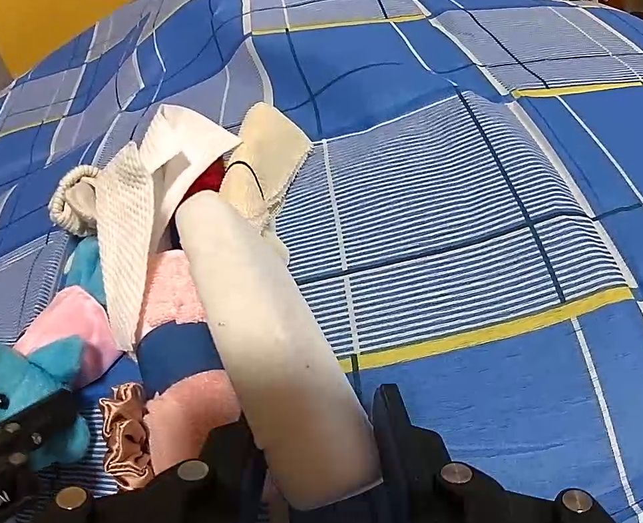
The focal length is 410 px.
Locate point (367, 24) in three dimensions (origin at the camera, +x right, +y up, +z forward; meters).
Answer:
(0.042, 0.218, 0.331)

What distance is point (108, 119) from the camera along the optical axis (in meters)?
0.434

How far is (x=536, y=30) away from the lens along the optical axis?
29.0cm

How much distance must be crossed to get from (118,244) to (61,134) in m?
0.444

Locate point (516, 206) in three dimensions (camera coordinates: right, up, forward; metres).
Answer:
(0.097, 0.028, 0.187)

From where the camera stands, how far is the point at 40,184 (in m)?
0.365

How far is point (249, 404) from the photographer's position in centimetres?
10.0

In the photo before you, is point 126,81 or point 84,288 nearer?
point 84,288

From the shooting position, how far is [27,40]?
65.8 cm

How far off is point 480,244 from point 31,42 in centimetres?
101.4

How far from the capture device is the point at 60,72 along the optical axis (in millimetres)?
582

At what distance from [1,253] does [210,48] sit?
0.296 meters

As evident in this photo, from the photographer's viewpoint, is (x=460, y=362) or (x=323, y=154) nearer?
(x=460, y=362)

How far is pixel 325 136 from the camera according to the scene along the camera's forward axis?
0.263 m

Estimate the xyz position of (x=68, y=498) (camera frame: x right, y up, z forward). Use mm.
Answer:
(-51, -46, 60)

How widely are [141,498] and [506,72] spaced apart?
1.054 feet

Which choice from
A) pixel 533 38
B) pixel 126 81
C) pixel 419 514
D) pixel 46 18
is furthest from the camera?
pixel 46 18

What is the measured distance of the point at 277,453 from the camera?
9.3 cm

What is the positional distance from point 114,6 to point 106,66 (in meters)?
0.281

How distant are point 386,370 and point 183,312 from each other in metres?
0.088

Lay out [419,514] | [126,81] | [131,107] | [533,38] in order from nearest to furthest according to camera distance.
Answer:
[419,514] < [533,38] < [131,107] < [126,81]

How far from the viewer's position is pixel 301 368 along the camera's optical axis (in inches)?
3.93
